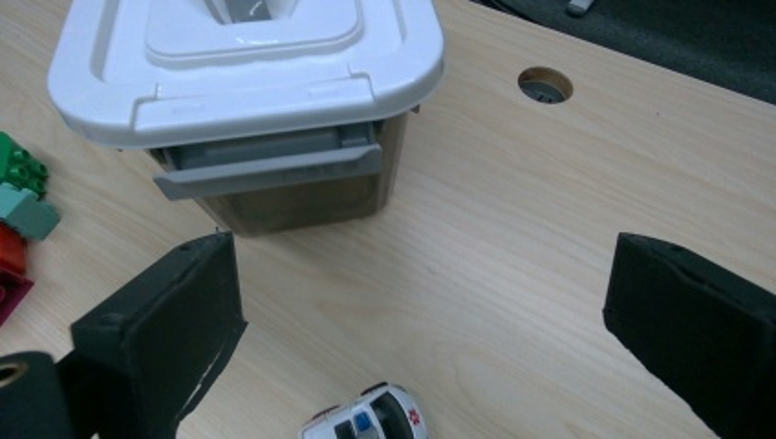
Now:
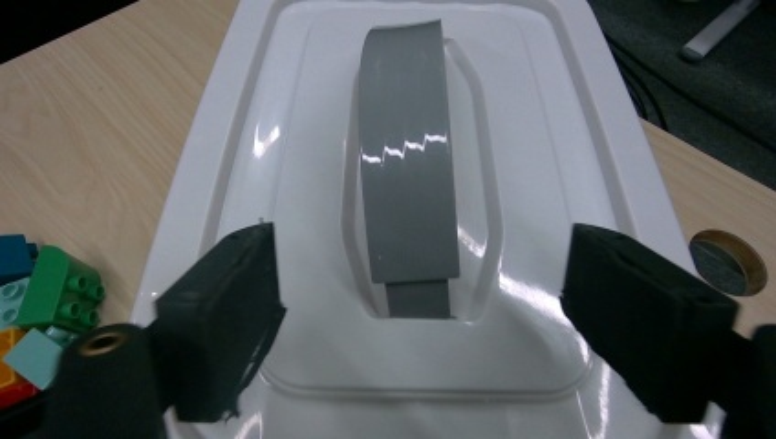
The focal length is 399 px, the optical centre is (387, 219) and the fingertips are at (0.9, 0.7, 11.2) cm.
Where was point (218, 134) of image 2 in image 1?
out of view
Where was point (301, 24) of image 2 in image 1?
out of view
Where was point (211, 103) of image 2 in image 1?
out of view
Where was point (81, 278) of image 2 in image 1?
[24, 154]
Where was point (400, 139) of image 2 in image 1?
out of view
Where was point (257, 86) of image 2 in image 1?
out of view
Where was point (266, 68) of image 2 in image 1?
out of view
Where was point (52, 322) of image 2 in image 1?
[4, 179]
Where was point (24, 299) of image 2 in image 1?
out of view
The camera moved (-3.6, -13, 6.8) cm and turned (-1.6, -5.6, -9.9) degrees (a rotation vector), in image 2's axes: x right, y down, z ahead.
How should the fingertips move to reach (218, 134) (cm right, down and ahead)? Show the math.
Match in image 1: out of view, so can't triangulate
Depth ≈ 15.6 cm
Right of the camera = (x - centre x) * depth / focal length = (218 - 387) * 15.6 / 399 = -6.6 cm
Down from the camera = (y - centre y) * depth / focal length = (134 - 219) * 15.6 / 399 = -3.3 cm
From the fingertips = (right, down, depth) - fingertips = (-6.6, -3.3, 15.6) - (0.9, 0.7, 11.2) = (-7.5, -4.0, 4.4) cm
Between the fingers? no
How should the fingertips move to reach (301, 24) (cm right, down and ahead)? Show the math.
Match in image 1: out of view, so can't triangulate
Depth ≈ 20.5 cm
Right of the camera = (x - centre x) * depth / focal length = (301 - 387) * 20.5 / 399 = -4.4 cm
Down from the camera = (y - centre y) * depth / focal length = (24 - 219) * 20.5 / 399 = -10.0 cm
From the fingertips = (right, down, depth) - fingertips = (-4.4, -10.0, 20.5) - (0.9, 0.7, 11.2) = (-5.3, -10.7, 9.3) cm
Between the fingers? no
